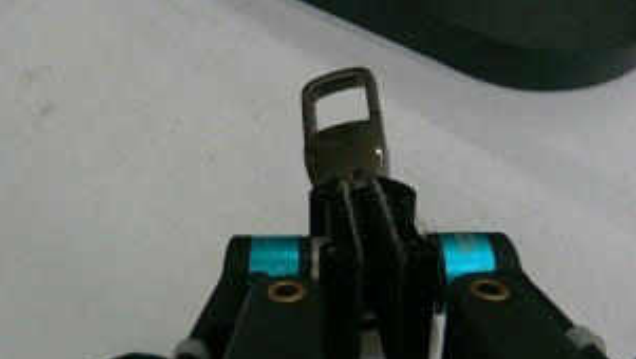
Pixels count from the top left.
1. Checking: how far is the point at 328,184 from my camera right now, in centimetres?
10.9 cm
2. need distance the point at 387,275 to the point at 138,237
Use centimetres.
16.6 cm
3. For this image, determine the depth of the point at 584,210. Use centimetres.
20.4 cm
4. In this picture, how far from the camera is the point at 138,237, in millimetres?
217 mm
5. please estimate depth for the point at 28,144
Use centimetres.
25.3 cm
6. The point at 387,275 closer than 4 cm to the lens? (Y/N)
N
